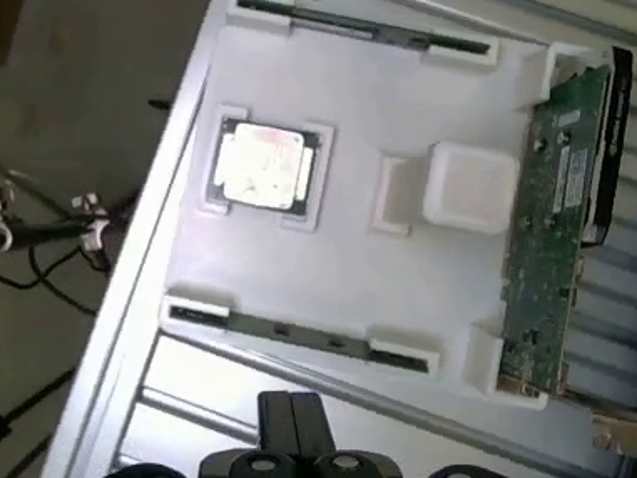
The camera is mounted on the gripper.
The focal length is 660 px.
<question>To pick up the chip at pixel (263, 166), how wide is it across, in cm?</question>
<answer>5.3 cm.</answer>
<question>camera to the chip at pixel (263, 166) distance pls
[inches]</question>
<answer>13.9 in.</answer>
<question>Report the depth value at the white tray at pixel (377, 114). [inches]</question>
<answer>14.4 in.</answer>
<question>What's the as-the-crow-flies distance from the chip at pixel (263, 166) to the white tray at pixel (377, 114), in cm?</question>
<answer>7.1 cm.</answer>
